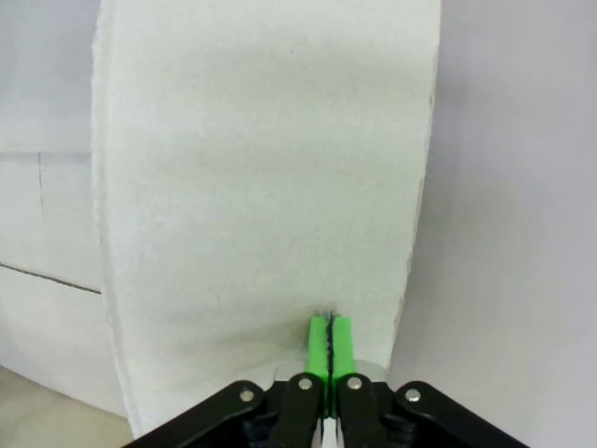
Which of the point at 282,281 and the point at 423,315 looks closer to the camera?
the point at 282,281

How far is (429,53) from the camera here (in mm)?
111

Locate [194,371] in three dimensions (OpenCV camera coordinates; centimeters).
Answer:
(-3.9, 5.5, 13.2)

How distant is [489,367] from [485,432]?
0.169m

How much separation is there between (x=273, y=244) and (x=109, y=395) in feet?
0.810

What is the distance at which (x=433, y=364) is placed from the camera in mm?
222

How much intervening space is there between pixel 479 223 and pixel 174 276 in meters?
0.161

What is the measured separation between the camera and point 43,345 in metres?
0.264

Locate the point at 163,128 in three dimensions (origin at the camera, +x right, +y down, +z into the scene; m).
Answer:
(-0.040, -0.028, 0.106)

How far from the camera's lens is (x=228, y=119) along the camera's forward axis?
0.109 metres

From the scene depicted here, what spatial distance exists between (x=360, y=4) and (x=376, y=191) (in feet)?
0.202

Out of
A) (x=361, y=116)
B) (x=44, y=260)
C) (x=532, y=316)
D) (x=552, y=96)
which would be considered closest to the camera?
(x=361, y=116)

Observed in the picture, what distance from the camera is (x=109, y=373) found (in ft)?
0.850

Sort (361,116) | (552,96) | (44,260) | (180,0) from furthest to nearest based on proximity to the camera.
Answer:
(44,260), (552,96), (361,116), (180,0)

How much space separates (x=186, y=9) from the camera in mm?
96

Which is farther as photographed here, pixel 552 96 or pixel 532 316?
pixel 532 316

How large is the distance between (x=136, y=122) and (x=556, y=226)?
0.720ft

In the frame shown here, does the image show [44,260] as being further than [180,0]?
Yes

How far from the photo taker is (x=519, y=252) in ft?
0.641

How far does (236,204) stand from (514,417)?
26.0 cm

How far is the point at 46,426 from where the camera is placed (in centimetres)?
23.8

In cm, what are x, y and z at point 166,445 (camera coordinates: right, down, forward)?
(-3.2, 5.3, 7.6)

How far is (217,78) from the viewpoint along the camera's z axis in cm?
10.5
